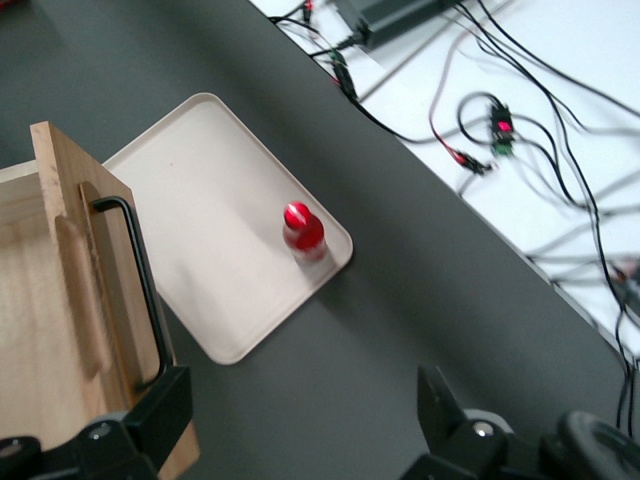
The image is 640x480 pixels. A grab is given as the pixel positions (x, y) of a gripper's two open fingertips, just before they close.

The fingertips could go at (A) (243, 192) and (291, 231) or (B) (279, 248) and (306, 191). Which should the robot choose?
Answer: B

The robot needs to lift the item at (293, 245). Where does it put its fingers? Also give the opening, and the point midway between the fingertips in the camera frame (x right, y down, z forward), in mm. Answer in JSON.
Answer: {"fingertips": [[279, 234], [326, 220]], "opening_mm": 56, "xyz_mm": [-24, -15, 442]}

